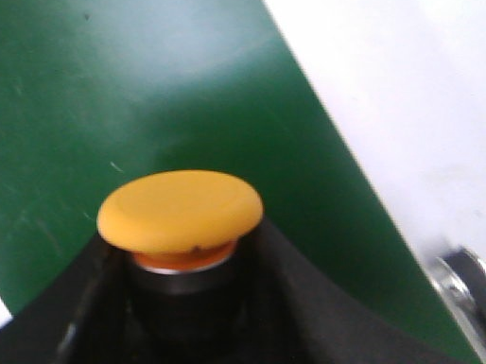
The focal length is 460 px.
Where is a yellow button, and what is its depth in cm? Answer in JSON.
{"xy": [180, 212], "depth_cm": 9.6}
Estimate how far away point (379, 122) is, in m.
0.225
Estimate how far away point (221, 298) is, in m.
0.093
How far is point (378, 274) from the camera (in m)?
0.169
